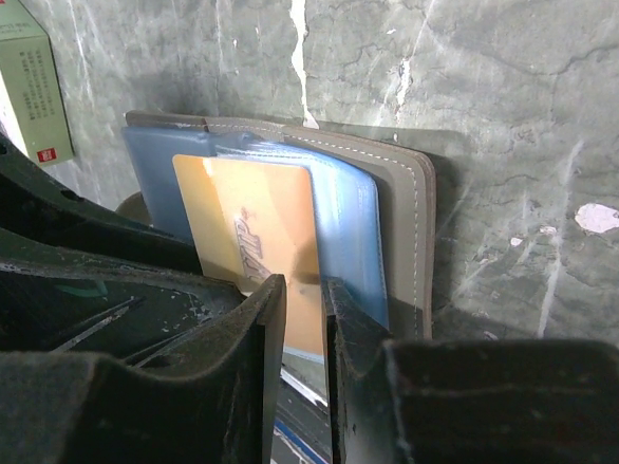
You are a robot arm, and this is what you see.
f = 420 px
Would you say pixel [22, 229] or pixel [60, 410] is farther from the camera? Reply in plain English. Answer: Measured from the camera, the farther of pixel [22, 229] and pixel [60, 410] is pixel [22, 229].
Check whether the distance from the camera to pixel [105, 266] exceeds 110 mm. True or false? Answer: True.
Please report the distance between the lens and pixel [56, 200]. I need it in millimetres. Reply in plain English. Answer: The distance between the lens and pixel [56, 200] is 167 mm.
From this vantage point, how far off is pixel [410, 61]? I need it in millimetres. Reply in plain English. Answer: Seen from the camera, pixel [410, 61] lies at a depth of 97 mm.
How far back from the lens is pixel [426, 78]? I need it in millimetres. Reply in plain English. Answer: From the lens, pixel [426, 78] is about 96 mm away.
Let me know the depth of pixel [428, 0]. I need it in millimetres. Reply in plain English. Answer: From the lens, pixel [428, 0] is about 88 mm away.
